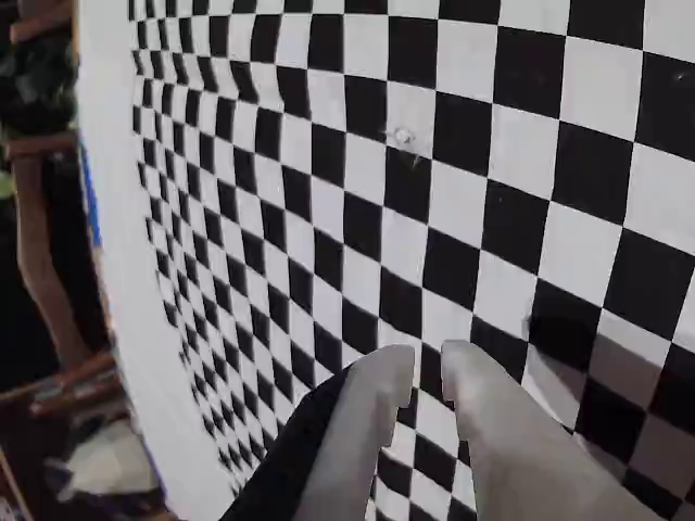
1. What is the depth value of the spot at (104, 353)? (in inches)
About 28.2in.
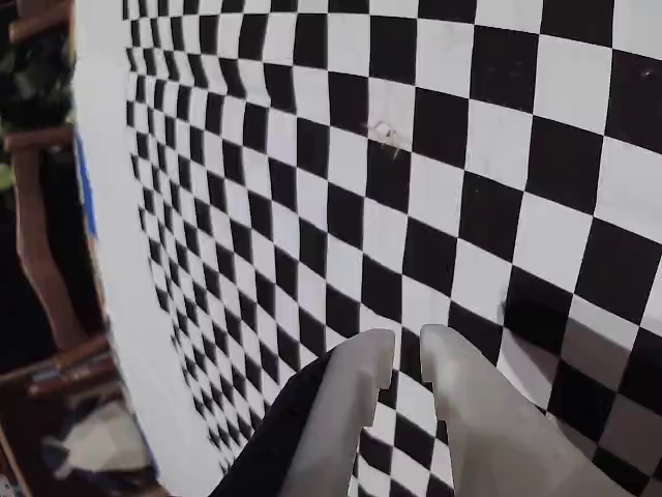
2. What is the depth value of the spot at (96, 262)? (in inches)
About 23.3in.
